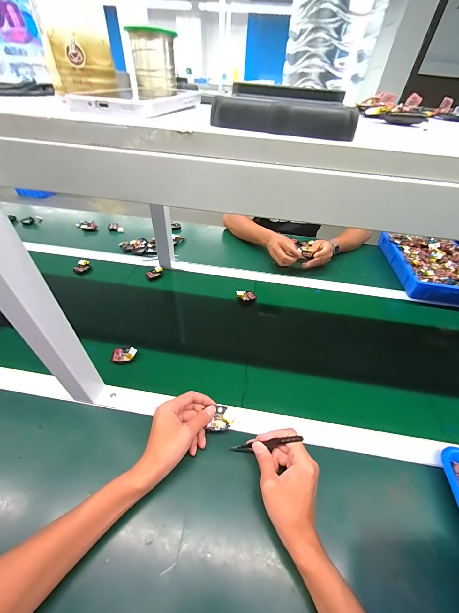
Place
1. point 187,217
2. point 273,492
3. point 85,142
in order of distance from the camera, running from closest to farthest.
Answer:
point 85,142 → point 273,492 → point 187,217

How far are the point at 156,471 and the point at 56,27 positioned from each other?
0.492m

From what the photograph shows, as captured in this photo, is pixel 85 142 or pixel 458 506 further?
pixel 458 506

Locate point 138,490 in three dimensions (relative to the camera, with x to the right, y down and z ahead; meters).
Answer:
(-0.119, 0.240, 0.317)

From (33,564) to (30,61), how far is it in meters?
0.664

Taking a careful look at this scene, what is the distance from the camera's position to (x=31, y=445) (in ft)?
1.292

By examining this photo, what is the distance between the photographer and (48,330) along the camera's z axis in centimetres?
32.1

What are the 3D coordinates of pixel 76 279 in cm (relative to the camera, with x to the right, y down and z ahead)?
(-45.9, -8.2, 73.0)

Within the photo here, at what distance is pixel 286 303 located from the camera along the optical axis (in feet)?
2.424

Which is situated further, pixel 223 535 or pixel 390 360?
pixel 390 360

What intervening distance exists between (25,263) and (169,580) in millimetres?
410

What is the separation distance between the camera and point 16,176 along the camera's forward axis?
0.227 m

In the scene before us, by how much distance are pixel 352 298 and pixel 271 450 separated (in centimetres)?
50.2

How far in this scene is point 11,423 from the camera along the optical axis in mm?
413

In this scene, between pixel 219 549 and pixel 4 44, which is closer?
pixel 219 549

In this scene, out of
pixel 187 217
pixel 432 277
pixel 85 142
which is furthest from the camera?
pixel 187 217

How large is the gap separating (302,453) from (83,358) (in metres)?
0.363

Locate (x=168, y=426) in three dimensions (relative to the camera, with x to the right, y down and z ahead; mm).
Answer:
(-91, 177, 361)

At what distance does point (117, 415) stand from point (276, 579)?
0.316m

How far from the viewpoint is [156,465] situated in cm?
33.1

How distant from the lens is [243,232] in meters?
0.864

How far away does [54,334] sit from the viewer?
332 mm

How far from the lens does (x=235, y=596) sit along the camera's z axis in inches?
11.39
